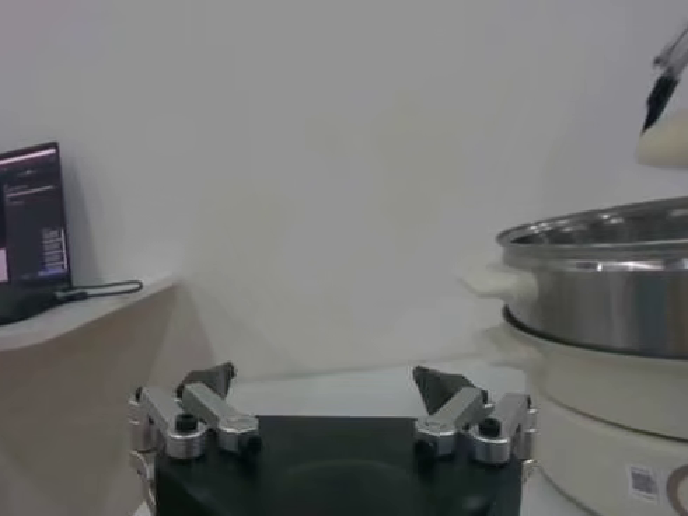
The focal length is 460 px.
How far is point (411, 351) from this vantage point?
2.480 feet

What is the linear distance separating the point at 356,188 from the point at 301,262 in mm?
149

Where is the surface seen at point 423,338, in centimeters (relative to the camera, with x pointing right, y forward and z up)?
(12.7, 75.3, -12.9)

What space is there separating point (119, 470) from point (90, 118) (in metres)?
0.648

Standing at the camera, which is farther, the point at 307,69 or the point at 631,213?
the point at 307,69

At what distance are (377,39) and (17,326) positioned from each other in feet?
2.065

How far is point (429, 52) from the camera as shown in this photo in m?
0.710

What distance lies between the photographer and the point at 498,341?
1.406 ft

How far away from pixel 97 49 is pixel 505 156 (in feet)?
2.281

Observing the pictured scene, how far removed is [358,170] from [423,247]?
16.0 centimetres

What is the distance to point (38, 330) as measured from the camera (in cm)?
45.9

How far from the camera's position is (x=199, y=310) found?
784mm

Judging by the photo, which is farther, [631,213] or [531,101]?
[531,101]

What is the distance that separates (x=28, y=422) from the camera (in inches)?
33.15

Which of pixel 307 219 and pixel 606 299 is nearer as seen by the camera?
pixel 606 299

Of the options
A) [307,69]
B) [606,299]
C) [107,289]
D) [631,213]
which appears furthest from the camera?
[307,69]

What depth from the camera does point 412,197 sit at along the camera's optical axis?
732mm

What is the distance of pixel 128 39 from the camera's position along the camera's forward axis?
0.748m

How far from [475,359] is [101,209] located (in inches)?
26.59

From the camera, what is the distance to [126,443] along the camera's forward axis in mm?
827

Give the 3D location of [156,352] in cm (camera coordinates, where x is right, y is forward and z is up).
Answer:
(-33.7, 80.0, -16.9)

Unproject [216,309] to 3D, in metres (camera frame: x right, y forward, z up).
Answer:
(-0.221, 0.781, -0.088)

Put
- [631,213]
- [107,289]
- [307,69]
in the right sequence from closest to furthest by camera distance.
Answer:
[631,213], [107,289], [307,69]
